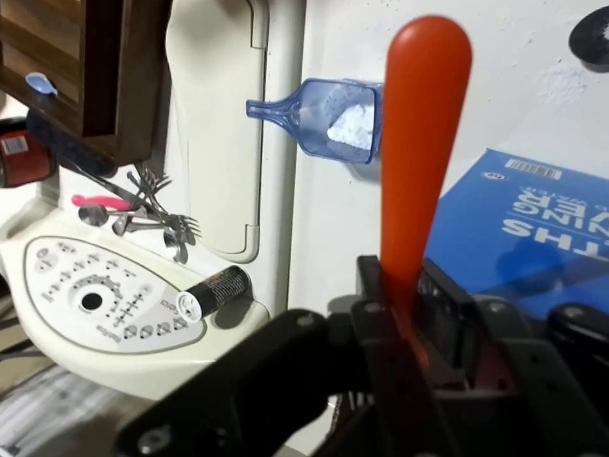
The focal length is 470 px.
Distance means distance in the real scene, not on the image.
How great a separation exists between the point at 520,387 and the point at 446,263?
0.143m

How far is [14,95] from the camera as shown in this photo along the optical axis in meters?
0.632

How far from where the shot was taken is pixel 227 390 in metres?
0.095

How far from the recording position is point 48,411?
0.989 m

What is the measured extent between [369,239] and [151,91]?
32.3 cm

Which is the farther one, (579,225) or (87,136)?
(87,136)

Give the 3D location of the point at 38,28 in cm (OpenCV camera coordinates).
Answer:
(-33.7, -25.5, 61.2)

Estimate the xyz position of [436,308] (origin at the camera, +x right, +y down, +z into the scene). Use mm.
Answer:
(39, 24, 139)

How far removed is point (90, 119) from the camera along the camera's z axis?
1.920 ft

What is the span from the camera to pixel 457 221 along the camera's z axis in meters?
0.271

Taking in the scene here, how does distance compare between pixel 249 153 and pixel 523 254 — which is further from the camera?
pixel 249 153

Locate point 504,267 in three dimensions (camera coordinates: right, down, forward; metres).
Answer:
(0.097, 0.019, 0.226)

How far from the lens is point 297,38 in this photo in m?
0.470

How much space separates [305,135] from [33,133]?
0.481 m

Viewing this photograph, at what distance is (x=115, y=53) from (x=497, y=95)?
16.77 inches

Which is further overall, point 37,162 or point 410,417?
point 37,162

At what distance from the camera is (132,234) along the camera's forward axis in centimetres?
75.1

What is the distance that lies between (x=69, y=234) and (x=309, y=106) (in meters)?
0.545

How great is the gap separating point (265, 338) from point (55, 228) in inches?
30.98

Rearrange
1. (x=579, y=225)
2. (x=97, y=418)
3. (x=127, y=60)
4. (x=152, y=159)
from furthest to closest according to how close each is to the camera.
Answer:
(x=97, y=418)
(x=152, y=159)
(x=127, y=60)
(x=579, y=225)

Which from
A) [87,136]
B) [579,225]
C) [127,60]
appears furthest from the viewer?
[87,136]

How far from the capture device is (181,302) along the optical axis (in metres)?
0.595

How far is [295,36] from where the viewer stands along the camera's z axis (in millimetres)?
469
